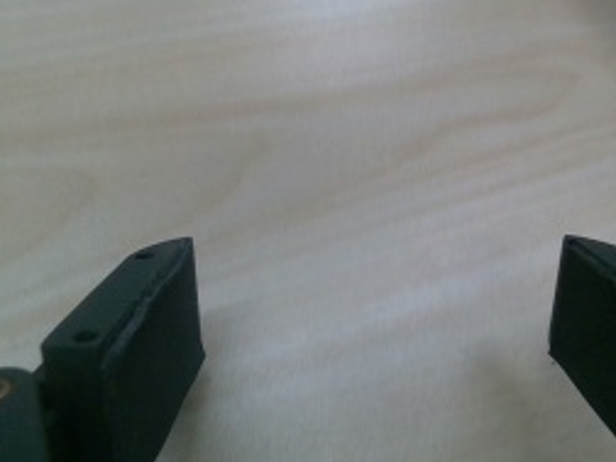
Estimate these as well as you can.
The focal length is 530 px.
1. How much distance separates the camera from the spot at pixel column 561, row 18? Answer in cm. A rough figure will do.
about 17 centimeters
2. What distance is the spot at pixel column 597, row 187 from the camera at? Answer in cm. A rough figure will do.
about 14 centimeters
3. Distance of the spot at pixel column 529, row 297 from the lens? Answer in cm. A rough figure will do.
about 12 centimeters
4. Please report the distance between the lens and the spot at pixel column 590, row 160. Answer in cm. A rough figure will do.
about 14 centimeters
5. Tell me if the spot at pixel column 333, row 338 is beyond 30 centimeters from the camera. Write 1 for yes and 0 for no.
0
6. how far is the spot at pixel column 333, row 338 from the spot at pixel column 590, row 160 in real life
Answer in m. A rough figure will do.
about 0.09 meters
